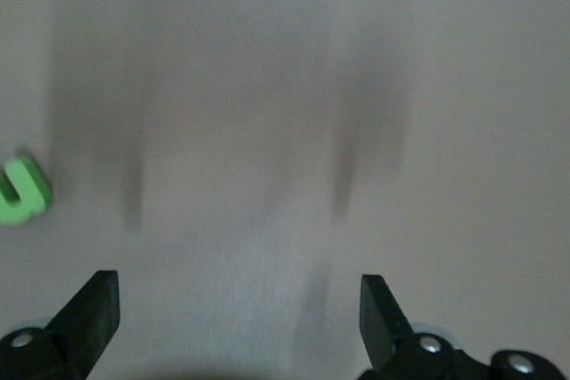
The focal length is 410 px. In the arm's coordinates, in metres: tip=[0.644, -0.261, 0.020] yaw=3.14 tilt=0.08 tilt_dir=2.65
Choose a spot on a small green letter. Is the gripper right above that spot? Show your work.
Small green letter: pixel (14, 197)
Going straight down, the gripper lands at: (240, 263)
Gap right in the image ≈ -0.097 m
Gap up in the image ≈ 0.037 m
Image right, in the arm's axes = (cos(yaw), sin(yaw)) = (cos(3.14), sin(3.14)) = (-1.000, 0.002)
Image up, in the arm's axes = (-sin(yaw), cos(yaw)) = (-0.002, -1.000)
Move = gap right × image right + gap up × image up = -0.097 × (-1.000, 0.002) + 0.037 × (-0.002, -1.000) = (0.097, -0.037) m
New position = tip + move = (0.644, -0.261) + (0.097, -0.037) = (0.741, -0.298) m
Length of the move = √(0.097² + (-0.037)²) = 0.104 m
Lined up (within 0.02 m)? 0.104 ≥ 0.02, so no
